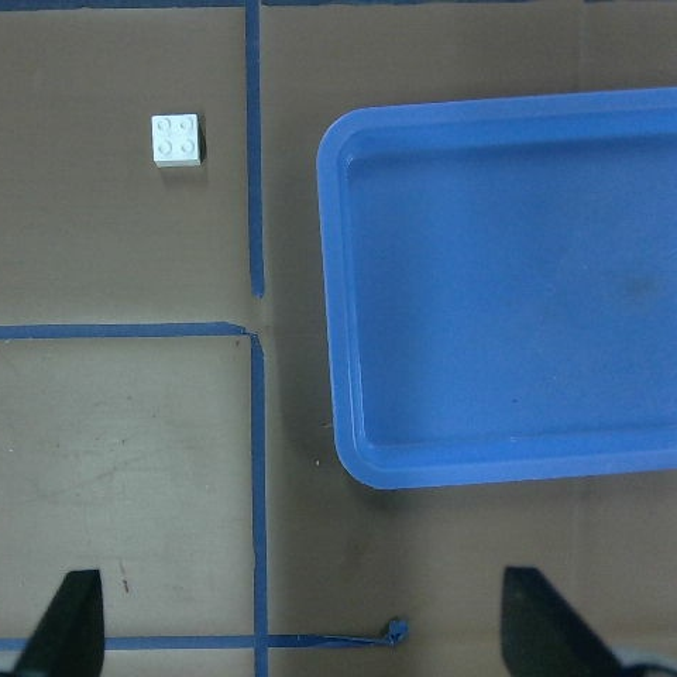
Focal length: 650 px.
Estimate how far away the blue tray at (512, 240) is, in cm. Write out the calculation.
Actual size: about 26.3 cm
Opposite edges: (507, 98), (532, 477)
Apparent size = sqrt((532 - 507)^2 + (477 - 98)^2) = 380 px
Distance = focal length * actual size / apparent size = 650 * 26.3 / 380 = 45.0 cm
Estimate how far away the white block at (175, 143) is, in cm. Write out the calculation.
Actual size: about 3.5 cm
Opposite edges: (174, 114), (177, 165)
Apparent size = sqrt((177 - 174)^2 + (165 - 114)^2) = 51 px
Distance = focal length * actual size / apparent size = 650 * 3.5 / 51 = 44.6 cm
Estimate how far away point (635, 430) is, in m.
0.487
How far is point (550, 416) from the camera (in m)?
0.489
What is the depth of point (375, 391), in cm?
49.0
